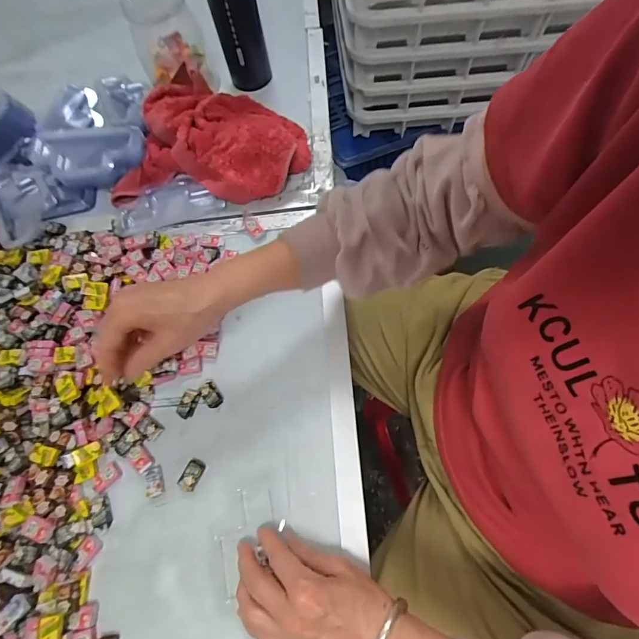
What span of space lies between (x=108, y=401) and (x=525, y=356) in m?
0.388

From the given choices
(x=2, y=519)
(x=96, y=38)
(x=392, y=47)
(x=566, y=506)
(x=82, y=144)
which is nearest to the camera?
(x=566, y=506)

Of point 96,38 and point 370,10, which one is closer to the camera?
point 370,10

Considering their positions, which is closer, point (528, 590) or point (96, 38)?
point (528, 590)

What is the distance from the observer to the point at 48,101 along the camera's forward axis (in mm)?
708

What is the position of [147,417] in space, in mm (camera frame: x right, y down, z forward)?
(-182, 103, 419)

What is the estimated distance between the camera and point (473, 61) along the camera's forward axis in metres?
0.696

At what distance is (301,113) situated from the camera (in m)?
0.720

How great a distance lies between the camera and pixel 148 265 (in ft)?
1.583

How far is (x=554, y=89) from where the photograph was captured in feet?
0.712

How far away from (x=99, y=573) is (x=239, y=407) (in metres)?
0.194

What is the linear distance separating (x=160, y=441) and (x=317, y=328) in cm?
20.0

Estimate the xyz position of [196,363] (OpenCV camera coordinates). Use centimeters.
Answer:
(-13.5, 4.9, 43.5)

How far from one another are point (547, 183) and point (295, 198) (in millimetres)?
337

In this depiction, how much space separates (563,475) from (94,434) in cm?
41.8

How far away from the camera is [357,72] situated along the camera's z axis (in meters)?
0.698

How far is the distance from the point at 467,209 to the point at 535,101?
0.260 ft

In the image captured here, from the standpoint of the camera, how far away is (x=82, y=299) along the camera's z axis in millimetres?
458

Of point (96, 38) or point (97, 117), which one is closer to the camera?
point (97, 117)

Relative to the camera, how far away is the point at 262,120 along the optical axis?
502 millimetres

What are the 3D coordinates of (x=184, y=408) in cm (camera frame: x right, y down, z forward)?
(-14.3, 9.4, 41.9)

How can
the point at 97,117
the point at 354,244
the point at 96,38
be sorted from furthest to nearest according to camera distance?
1. the point at 96,38
2. the point at 97,117
3. the point at 354,244

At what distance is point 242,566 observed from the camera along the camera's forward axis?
13.50 inches
